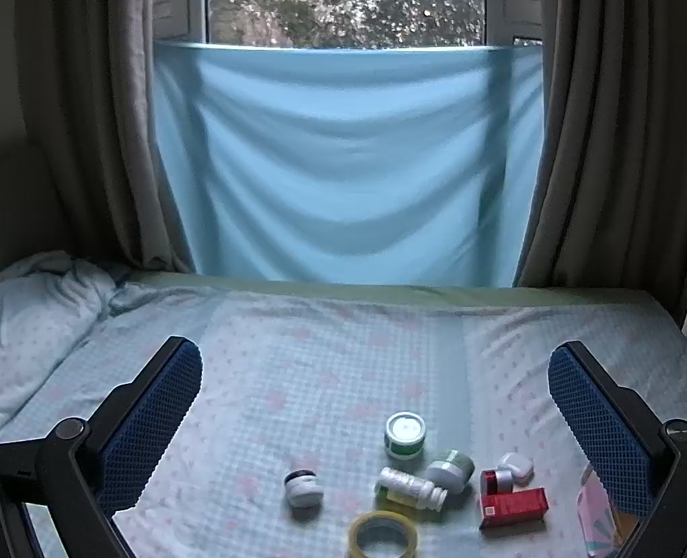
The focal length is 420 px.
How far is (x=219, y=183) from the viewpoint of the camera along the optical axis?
1.177 metres

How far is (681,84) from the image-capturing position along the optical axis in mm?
660

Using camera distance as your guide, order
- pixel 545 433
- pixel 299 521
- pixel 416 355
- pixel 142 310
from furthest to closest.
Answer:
1. pixel 142 310
2. pixel 416 355
3. pixel 545 433
4. pixel 299 521

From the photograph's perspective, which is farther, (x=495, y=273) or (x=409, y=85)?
(x=495, y=273)

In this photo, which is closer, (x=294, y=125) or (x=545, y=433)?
(x=545, y=433)

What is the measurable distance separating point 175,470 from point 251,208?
77.7 cm

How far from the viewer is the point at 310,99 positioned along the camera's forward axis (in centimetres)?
101.9

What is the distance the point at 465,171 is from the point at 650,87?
0.535 meters

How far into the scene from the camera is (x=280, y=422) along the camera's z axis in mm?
769

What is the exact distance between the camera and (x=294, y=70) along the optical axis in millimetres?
992

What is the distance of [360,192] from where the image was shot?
43.55 inches

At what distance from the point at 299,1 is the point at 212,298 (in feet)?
2.842

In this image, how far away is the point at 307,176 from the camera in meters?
1.120

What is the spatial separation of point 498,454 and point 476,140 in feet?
2.436

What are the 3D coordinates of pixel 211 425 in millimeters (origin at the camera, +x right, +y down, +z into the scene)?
(-261, 291, 754)

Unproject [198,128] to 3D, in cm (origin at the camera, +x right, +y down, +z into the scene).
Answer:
(-43.4, -42.9, 110.8)

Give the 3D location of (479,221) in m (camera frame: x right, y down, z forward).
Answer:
(0.367, -0.153, 1.072)

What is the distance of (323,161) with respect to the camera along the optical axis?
1.089 metres

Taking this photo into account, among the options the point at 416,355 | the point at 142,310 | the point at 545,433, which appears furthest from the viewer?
the point at 142,310

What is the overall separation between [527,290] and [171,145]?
1.130 m

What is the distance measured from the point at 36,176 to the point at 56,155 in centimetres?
12.1

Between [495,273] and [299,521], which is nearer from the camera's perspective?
[299,521]

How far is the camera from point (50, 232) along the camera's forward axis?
111.7 cm
